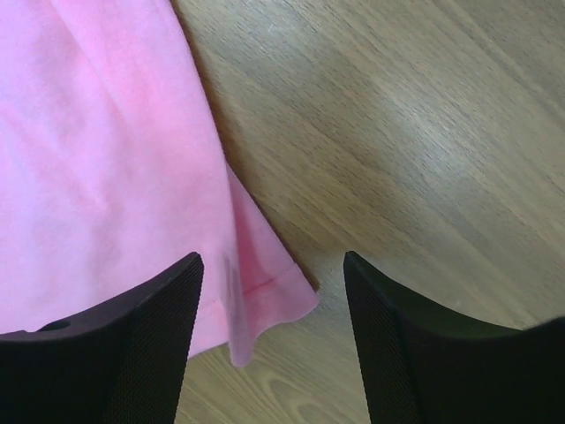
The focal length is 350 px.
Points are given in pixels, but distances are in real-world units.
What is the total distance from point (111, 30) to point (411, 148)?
14.5cm

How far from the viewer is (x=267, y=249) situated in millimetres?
177

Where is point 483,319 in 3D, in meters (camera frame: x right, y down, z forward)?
(0.099, 0.052, 0.172)

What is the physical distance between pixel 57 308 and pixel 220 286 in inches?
4.23

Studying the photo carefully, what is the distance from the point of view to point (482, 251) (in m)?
0.162

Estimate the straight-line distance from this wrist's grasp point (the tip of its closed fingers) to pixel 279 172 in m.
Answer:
0.043

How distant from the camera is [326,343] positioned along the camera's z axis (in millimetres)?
189

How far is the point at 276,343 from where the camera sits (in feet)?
0.637

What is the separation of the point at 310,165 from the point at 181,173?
63 millimetres

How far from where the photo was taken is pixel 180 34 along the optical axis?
0.503 ft

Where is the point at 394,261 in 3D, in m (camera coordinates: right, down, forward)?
(0.054, 0.023, 0.170)

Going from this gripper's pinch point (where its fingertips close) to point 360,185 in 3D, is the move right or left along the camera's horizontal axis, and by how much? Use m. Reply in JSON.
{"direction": "right", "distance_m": 0.041}

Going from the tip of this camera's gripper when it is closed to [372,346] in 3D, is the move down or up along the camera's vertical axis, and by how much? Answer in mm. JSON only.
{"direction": "down", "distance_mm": 21}

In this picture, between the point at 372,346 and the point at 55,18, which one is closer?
the point at 372,346

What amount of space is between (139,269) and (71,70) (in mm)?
106

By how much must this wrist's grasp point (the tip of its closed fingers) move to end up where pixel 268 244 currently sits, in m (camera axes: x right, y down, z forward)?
(-0.003, -0.004, 0.027)

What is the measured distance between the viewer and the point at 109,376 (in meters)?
0.072

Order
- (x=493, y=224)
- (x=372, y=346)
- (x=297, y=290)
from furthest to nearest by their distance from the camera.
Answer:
(x=297, y=290)
(x=493, y=224)
(x=372, y=346)

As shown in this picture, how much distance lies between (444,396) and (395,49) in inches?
5.21

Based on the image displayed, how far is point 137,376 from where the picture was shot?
0.280 ft

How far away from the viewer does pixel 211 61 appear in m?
0.157

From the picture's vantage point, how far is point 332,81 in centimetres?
15.2

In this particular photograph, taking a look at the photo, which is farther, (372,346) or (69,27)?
(69,27)

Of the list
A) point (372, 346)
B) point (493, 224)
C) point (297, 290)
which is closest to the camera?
point (372, 346)

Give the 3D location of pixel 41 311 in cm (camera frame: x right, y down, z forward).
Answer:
(-15.0, 6.0, 21.3)

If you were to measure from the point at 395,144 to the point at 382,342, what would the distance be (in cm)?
9.3

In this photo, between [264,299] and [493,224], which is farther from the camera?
[264,299]
